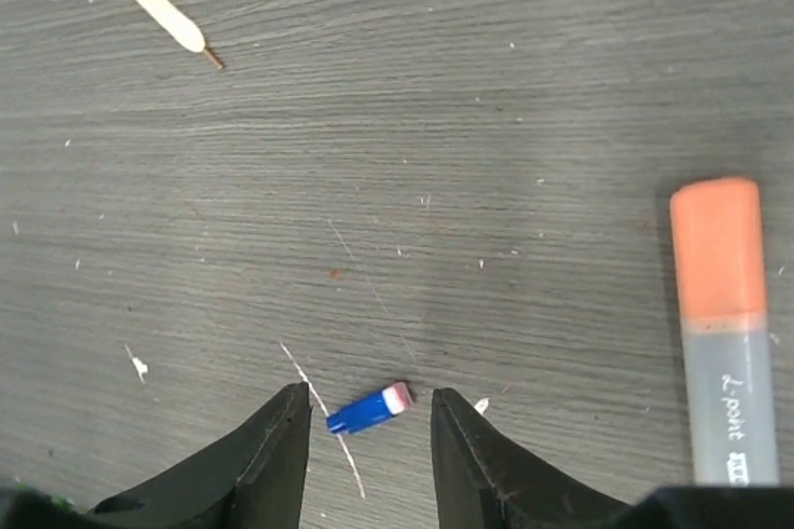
From the camera's perspective, is 'to the right of the white-barrelled pen at (181, 27)' a wrong description of where the orange-capped highlighter at (716, 213) is?
No
Which way should a virtual pan shift the view, right or left, so that the orange-capped highlighter at (716, 213) drifts toward the centre?
Right
If the camera image were accidentally flipped horizontally once, which side of the gripper would the white-barrelled pen at (181, 27) be on, left or right?
Right
A scan reads the image's pixels row by row starting from the top. Which does it reach first, the white-barrelled pen at (181, 27) or the orange-capped highlighter at (716, 213)?
The white-barrelled pen
